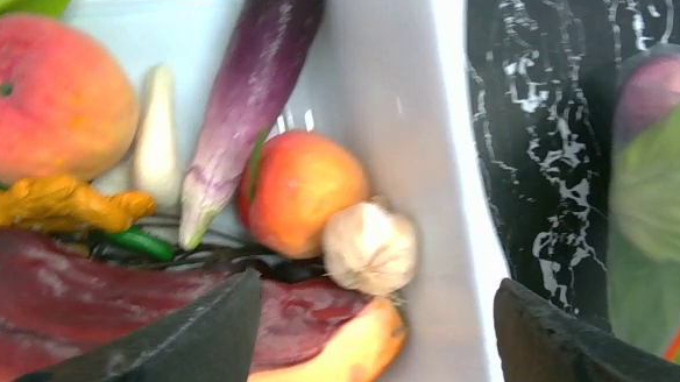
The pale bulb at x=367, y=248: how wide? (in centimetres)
4.6

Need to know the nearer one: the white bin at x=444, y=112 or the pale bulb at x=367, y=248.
white bin

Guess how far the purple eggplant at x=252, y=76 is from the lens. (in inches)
10.6

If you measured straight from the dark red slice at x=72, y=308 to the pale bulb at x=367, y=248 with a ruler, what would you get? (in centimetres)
12.9

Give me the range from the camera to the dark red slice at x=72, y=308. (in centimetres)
21.3

